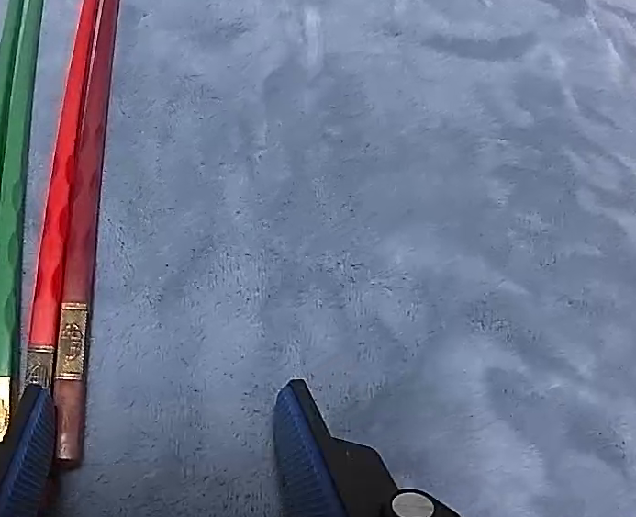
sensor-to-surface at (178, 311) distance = 14 cm.
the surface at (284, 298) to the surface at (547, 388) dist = 8 cm.
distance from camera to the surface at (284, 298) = 15 cm.
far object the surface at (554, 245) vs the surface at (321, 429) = The surface at (554, 245).
